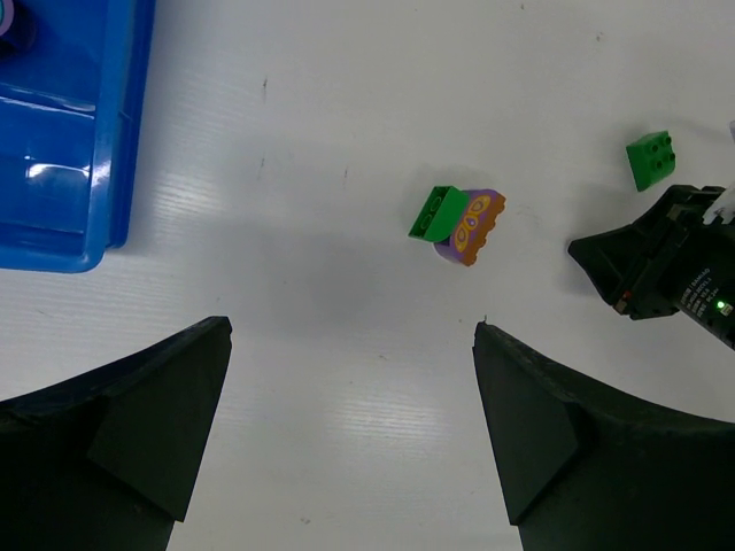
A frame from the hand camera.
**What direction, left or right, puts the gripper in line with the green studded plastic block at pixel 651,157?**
right

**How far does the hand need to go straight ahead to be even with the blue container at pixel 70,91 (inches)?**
7.6

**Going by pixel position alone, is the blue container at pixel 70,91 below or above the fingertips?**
above

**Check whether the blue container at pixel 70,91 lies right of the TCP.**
no

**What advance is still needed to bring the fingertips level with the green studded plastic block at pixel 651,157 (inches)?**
10.7

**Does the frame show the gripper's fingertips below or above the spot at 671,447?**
above

